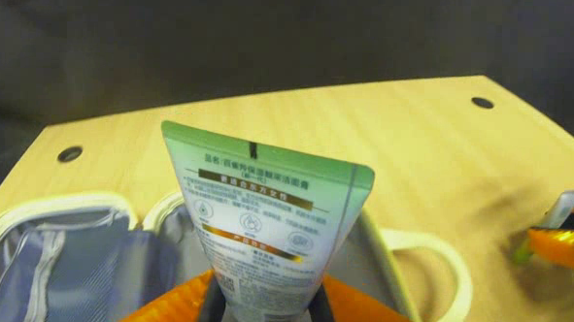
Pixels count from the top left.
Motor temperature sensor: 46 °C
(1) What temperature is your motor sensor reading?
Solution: My motor temperature sensor reads 46 °C.
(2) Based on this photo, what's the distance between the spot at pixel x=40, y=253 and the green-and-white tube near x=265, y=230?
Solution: 13.3 inches
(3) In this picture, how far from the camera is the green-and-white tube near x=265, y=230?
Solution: 3.2 inches
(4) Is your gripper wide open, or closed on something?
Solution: Closed on something
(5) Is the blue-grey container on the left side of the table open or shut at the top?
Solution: The blue-grey container is open at the top.
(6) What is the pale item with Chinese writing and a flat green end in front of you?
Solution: A squeeze tube of facial cleanser
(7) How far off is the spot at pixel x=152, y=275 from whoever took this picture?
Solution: 9.0 inches
